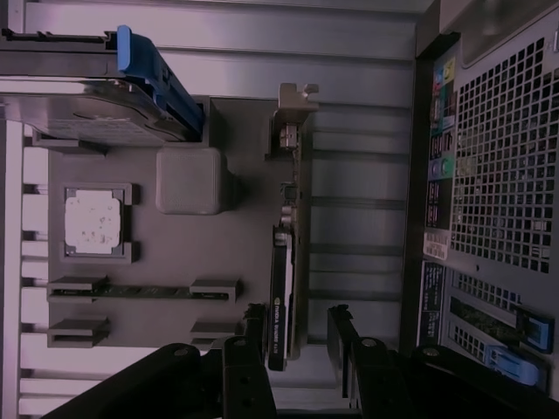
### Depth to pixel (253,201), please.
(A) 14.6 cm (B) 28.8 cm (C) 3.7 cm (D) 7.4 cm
(B)

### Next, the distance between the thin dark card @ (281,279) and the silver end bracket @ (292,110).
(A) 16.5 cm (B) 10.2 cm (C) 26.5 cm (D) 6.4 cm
(B)

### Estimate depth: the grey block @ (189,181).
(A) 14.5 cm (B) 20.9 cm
(A)

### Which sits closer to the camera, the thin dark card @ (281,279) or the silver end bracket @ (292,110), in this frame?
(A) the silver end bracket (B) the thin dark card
(A)

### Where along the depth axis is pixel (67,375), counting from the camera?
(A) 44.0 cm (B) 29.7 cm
(B)

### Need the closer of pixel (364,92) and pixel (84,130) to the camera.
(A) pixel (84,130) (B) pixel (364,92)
(A)

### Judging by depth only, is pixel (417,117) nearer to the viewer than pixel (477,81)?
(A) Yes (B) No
(B)

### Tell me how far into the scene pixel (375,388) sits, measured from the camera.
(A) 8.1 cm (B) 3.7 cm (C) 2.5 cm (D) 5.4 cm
(A)

